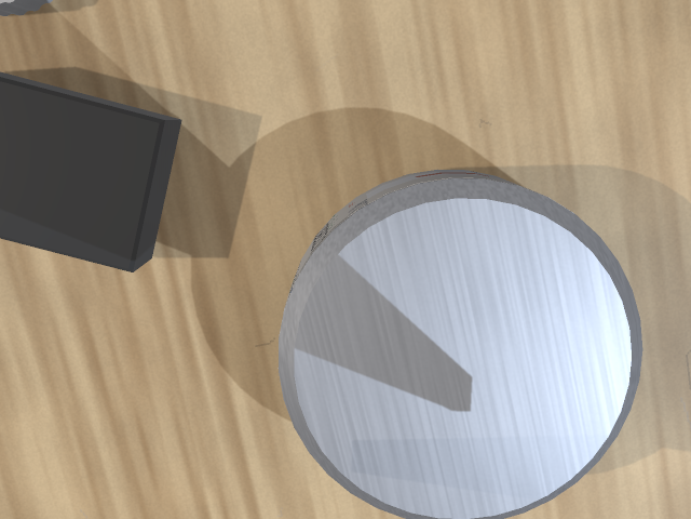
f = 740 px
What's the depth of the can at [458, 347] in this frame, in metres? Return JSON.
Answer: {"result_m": 0.169}
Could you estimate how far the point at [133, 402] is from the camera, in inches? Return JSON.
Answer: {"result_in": 8.2}
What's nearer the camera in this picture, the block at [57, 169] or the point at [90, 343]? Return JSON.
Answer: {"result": "block at [57, 169]"}
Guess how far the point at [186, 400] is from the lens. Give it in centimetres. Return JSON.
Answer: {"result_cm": 20.8}
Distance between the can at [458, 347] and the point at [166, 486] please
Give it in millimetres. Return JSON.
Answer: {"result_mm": 101}
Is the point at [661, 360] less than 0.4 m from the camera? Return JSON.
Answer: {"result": true}
